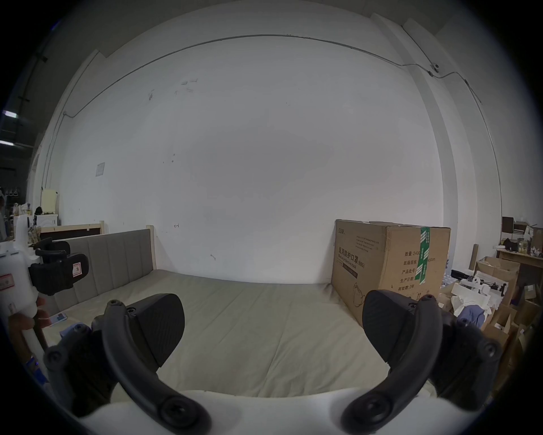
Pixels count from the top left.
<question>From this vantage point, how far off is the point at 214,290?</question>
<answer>Approx. 37.5 inches</answer>
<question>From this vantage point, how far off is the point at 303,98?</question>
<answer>Approx. 44.3 inches</answer>
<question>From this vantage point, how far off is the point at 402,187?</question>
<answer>Approx. 44.3 inches</answer>
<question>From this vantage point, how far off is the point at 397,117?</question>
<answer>Approx. 43.0 inches</answer>
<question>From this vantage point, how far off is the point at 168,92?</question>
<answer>Approx. 45.2 inches</answer>
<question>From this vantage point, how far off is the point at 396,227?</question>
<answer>Approx. 21.0 inches</answer>
